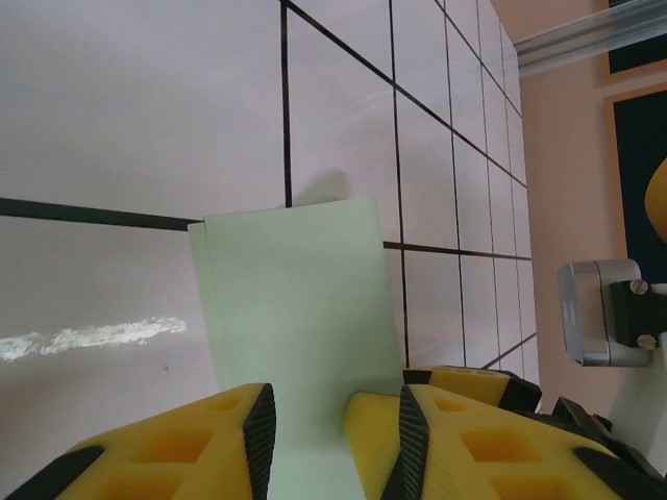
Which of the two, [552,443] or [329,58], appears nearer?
[552,443]

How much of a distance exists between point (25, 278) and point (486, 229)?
376 mm

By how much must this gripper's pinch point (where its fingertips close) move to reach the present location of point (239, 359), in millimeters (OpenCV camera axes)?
(-33, 2, 47)

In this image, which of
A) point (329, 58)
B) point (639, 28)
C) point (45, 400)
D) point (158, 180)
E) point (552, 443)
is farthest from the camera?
point (639, 28)

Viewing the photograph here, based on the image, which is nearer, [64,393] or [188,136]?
[64,393]

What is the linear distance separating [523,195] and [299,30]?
463 mm

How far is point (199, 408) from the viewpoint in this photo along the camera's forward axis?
0.253 ft

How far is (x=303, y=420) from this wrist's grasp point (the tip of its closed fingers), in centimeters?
7.6

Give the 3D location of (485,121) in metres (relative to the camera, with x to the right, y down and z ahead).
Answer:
(0.158, -0.135, 0.422)

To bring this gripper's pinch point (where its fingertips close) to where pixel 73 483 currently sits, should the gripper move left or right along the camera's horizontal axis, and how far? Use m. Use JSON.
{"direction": "left", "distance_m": 0.037}

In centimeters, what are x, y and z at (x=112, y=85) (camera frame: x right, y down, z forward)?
(-6.0, -4.5, 11.1)

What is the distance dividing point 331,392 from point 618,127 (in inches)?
24.10

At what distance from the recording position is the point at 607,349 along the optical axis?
15.1 cm

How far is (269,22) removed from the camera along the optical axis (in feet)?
0.54

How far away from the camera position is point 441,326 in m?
0.29

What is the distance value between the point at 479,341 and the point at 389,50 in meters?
0.24

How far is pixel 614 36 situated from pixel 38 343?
735 millimetres

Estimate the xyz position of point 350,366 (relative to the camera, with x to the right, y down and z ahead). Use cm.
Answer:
(0.8, 4.9, 17.7)

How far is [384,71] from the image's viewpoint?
24.3 centimetres

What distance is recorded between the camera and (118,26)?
4.47 inches

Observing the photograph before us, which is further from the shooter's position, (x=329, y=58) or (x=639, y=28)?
(x=639, y=28)

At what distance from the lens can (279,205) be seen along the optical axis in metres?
0.16

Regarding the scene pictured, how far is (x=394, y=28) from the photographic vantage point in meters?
0.26

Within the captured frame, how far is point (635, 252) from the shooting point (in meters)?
0.55

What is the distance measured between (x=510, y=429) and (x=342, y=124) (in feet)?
0.54

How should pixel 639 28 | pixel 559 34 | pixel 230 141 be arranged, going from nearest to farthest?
1. pixel 230 141
2. pixel 639 28
3. pixel 559 34

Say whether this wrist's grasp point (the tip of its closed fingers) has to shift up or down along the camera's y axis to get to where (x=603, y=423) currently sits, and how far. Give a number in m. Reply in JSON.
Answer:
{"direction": "down", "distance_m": 0.041}
